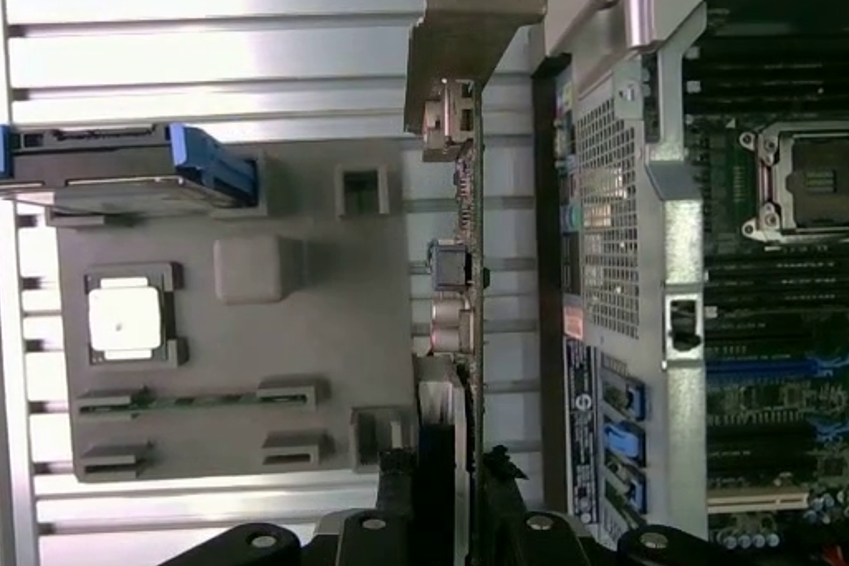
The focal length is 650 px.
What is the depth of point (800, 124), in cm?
40.3
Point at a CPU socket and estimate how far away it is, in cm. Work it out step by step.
Location: (820, 171)
Edge pixels: (818, 123), (821, 242)
Apparent span = sqrt((821 - 818)**2 + (242 - 123)**2) = 119 px
True span ~ 7.5 cm
Distance from the camera = focal length * true span / apparent span = 650 * 7.5 / 119 = 41.0 cm
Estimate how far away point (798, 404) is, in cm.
41.1
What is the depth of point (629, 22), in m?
0.263
